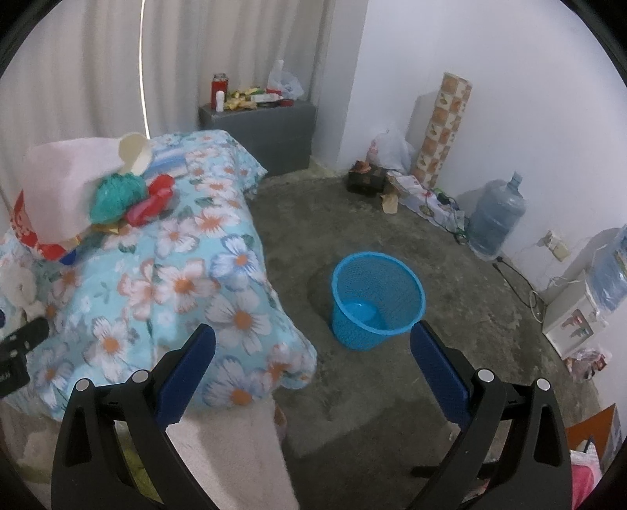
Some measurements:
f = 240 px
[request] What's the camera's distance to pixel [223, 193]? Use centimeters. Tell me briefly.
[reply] From where the picture was taken, pixel [223, 193] is about 33.4 centimeters away.
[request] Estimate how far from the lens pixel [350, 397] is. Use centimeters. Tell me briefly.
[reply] Pixel [350, 397] has a depth from the camera of 60.7 centimeters.
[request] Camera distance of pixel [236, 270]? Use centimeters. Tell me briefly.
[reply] Looking through the camera, pixel [236, 270] is about 24.5 centimeters away.
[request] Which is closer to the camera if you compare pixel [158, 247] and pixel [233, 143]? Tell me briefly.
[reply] Depth-wise, of pixel [158, 247] and pixel [233, 143], the nearer is pixel [158, 247].
